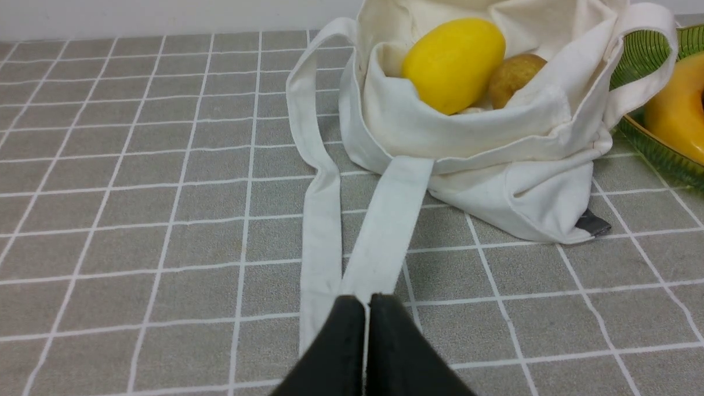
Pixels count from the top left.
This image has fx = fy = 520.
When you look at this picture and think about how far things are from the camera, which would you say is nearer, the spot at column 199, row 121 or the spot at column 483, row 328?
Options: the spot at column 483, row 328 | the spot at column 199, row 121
the spot at column 483, row 328

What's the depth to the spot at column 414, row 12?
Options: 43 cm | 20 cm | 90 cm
43 cm

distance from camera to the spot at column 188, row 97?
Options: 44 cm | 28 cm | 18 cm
44 cm

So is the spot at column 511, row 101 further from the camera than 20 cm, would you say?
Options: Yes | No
Yes

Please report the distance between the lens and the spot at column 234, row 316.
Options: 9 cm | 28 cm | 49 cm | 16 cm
28 cm

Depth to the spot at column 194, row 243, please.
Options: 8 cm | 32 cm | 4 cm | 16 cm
32 cm

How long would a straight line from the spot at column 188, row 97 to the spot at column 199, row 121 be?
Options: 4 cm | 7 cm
4 cm

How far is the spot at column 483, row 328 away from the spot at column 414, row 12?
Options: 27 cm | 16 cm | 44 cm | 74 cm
27 cm

